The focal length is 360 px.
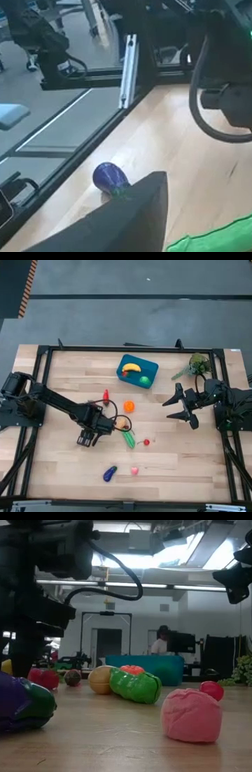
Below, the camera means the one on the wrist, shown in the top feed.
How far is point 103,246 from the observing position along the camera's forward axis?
6.5 cm

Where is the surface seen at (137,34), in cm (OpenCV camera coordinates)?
(2.6, -18.2, 73.3)

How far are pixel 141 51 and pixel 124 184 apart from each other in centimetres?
38.3

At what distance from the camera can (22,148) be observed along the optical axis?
113.75 inches

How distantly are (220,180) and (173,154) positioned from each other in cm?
10.1

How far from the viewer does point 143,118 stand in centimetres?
64.3

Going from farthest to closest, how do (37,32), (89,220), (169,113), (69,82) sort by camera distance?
(69,82) > (37,32) > (169,113) > (89,220)

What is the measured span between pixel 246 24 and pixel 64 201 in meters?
0.322

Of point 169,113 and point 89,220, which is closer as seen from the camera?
point 89,220

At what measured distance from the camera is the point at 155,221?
0.091m

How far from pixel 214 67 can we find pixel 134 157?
0.254 meters

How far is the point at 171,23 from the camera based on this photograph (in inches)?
28.12

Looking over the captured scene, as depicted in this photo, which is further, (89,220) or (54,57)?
(54,57)

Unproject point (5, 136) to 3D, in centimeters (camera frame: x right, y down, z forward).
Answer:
(-90.9, 8.6, 311.7)

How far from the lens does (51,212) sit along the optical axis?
0.471 m

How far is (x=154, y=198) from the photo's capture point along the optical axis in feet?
0.291

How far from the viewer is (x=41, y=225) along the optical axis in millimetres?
455

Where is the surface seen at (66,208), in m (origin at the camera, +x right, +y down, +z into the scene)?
(-0.069, 0.102, 0.468)

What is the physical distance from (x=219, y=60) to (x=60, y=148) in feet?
8.113

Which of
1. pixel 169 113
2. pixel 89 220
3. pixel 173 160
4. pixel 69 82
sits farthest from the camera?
pixel 69 82

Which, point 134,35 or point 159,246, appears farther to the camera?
point 134,35

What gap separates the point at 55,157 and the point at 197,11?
237.9 centimetres

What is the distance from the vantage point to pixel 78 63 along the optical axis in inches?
35.40
